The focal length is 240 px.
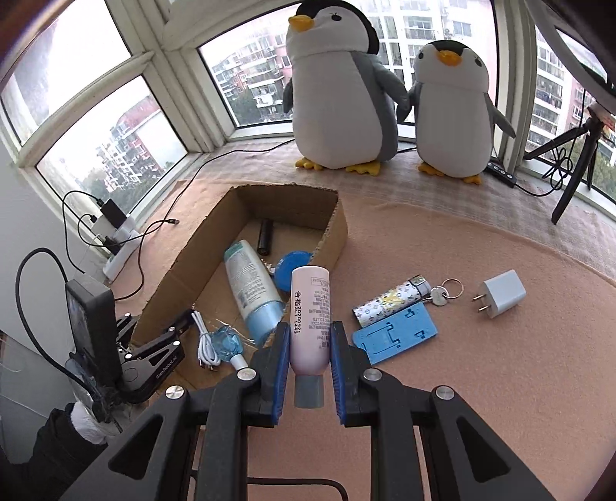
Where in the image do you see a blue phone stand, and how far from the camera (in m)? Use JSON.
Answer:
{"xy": [396, 335], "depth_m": 0.204}

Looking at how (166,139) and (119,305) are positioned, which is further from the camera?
(166,139)

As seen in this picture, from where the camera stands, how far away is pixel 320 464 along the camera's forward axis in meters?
0.160

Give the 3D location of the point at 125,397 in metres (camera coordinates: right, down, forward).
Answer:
(-0.163, 0.115, 0.140)

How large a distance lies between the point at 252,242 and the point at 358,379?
268 mm

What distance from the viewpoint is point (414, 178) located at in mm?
321

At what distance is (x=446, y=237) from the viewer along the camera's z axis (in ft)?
0.822

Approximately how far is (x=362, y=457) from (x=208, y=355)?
18.2 centimetres

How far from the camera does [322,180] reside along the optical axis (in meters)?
0.369

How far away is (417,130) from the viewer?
0.922ft

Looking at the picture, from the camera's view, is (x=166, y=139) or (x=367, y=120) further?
(x=166, y=139)

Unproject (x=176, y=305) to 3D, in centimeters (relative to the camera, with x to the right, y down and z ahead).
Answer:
(-17.0, 4.8, 26.9)

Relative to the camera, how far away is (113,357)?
0.458ft

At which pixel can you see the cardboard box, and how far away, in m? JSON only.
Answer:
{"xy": [339, 235], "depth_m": 0.250}

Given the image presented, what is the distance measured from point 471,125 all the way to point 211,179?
0.504 m

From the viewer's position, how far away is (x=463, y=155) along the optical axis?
255 millimetres

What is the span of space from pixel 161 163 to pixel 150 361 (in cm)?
57.2

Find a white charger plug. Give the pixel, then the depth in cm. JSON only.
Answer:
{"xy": [500, 292], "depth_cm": 17.6}

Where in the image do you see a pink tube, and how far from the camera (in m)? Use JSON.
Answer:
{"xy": [310, 308], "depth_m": 0.119}

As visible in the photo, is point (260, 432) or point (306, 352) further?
point (260, 432)

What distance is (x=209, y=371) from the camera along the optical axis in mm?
230
